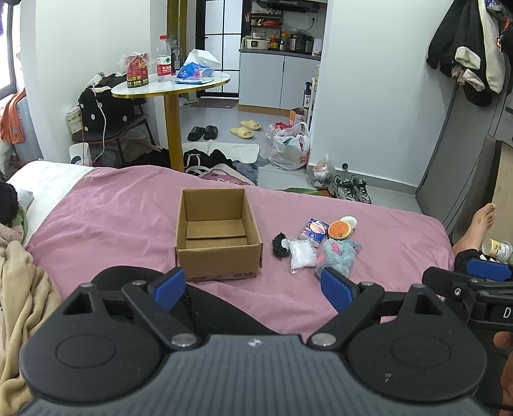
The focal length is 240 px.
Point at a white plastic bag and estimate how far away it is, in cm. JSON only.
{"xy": [291, 143], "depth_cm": 149.5}
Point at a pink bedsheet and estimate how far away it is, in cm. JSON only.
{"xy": [118, 217], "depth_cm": 58.3}
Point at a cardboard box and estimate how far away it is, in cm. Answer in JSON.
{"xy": [218, 236], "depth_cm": 54.7}
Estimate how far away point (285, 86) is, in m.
2.310
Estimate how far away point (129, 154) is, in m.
1.470
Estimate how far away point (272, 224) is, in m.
0.600
